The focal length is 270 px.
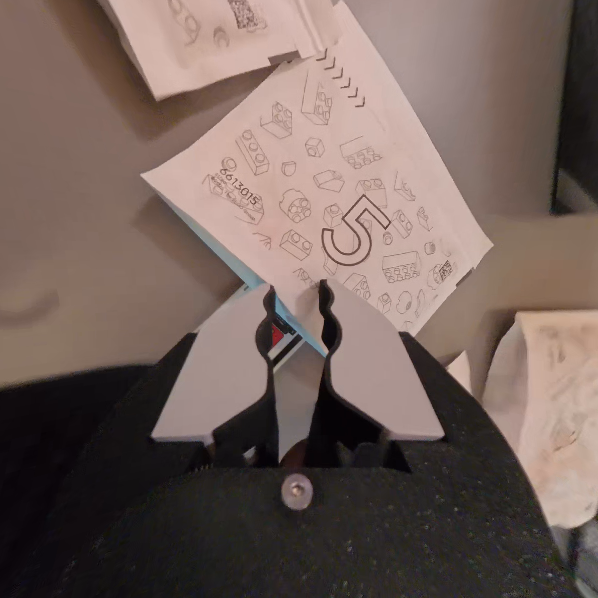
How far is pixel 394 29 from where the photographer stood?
5.90 inches

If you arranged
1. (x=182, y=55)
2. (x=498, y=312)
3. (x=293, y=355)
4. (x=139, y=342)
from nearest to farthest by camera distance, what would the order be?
1. (x=182, y=55)
2. (x=139, y=342)
3. (x=293, y=355)
4. (x=498, y=312)

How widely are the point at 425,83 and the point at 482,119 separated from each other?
4.6cm

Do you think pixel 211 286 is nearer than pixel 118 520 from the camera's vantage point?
No

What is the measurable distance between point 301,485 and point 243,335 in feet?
0.17

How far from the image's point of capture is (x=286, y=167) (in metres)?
0.14

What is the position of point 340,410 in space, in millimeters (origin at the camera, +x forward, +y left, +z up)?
(68, -11, -29)

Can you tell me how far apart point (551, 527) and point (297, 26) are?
0.48 metres

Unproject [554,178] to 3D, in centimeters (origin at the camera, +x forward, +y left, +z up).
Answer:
(19.5, -18.5, 8.7)

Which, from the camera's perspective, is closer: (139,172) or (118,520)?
(118,520)

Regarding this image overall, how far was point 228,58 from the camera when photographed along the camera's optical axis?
12.8 cm

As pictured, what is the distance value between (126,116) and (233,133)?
48 mm

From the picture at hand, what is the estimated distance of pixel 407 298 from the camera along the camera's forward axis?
0.544ft

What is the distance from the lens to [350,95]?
5.91 inches

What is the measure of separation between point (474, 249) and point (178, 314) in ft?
0.65

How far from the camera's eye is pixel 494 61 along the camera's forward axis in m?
0.17

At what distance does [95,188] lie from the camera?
12.9 cm

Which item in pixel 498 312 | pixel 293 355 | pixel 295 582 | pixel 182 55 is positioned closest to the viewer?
pixel 295 582

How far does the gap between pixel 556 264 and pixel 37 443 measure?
349 millimetres

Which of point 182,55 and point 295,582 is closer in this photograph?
point 295,582

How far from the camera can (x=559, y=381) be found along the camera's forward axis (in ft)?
0.64

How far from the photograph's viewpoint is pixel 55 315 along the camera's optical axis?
0.440ft

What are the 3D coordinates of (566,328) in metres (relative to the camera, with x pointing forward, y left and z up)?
(0.201, -0.202, -0.022)
